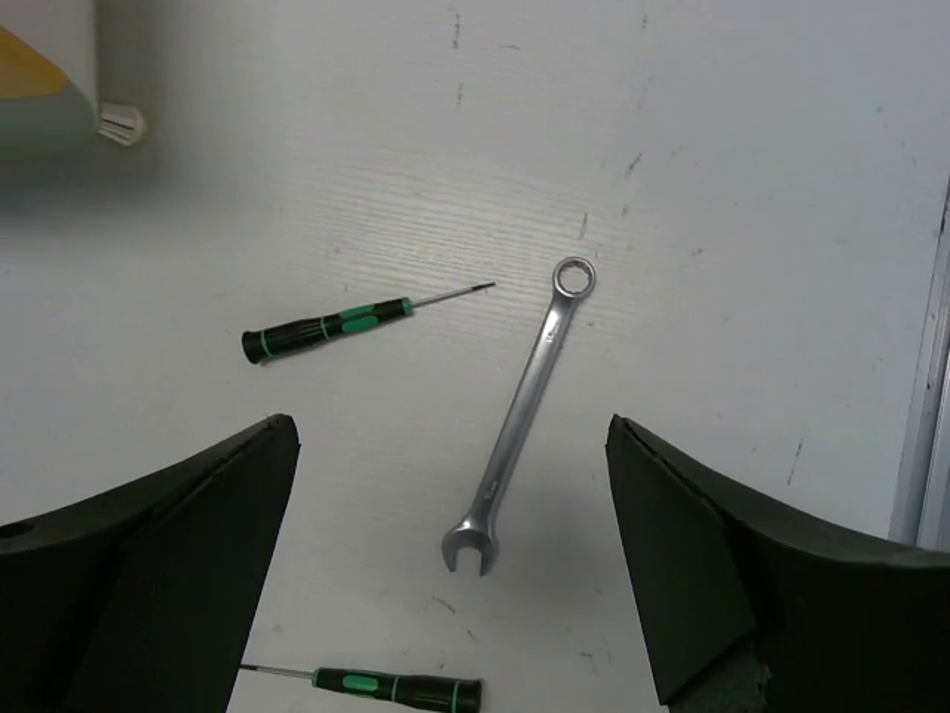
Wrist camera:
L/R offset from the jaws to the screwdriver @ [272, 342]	left by 11 centimetres
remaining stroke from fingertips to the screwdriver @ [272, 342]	14 centimetres
